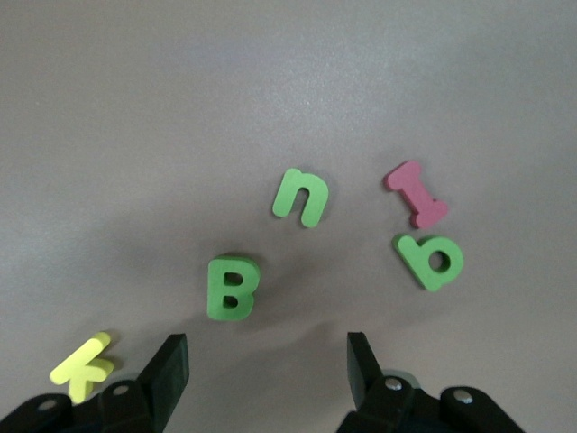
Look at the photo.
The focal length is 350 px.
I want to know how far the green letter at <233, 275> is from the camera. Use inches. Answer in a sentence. From the look of it, the green letter at <233, 275> is 6.8 inches from the camera.
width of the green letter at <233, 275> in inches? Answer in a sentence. A gripper closing on the green letter at <233, 275> needs an opening of about 0.9 inches.
